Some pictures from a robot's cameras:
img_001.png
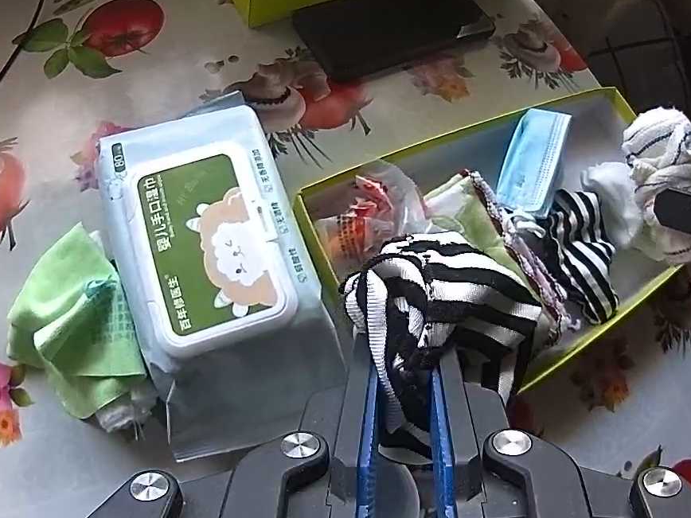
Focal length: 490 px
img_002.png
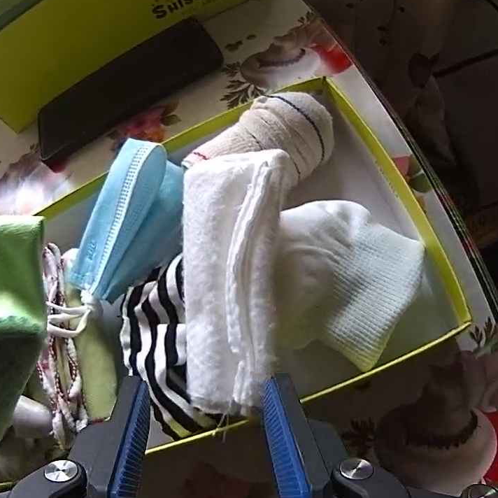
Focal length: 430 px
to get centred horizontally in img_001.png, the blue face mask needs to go left.
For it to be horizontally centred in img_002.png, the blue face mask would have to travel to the right.
